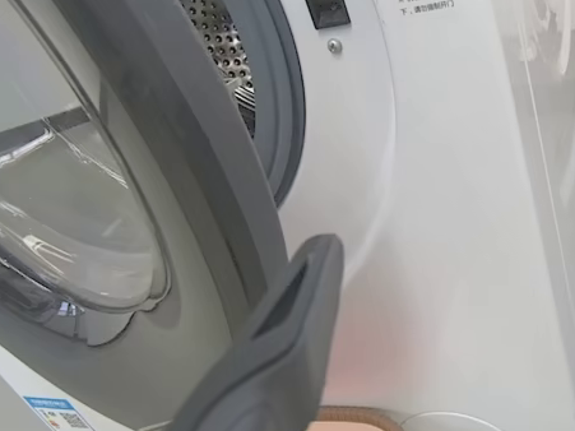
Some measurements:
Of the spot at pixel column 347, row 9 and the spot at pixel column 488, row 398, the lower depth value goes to the spot at pixel column 347, row 9.
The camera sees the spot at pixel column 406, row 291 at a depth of 41 centimeters.
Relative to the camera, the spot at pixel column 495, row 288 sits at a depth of 38 centimeters.
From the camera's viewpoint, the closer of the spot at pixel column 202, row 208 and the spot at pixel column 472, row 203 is the spot at pixel column 202, row 208.
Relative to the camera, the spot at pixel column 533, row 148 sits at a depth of 33 centimeters.
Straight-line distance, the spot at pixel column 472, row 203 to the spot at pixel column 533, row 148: 5 centimeters.
